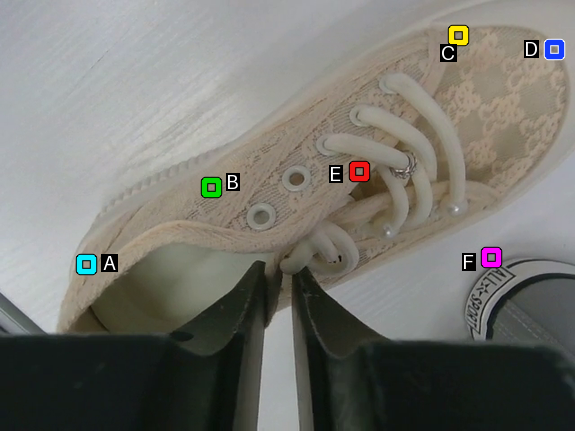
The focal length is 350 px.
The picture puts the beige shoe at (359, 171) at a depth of 0.11 m.
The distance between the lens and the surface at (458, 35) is 0.12 m.
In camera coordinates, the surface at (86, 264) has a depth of 0.11 m.
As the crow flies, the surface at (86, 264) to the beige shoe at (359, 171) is 0.09 m.
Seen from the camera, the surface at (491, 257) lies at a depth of 0.21 m.
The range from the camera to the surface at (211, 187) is 0.11 m.
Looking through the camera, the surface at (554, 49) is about 0.12 m away.
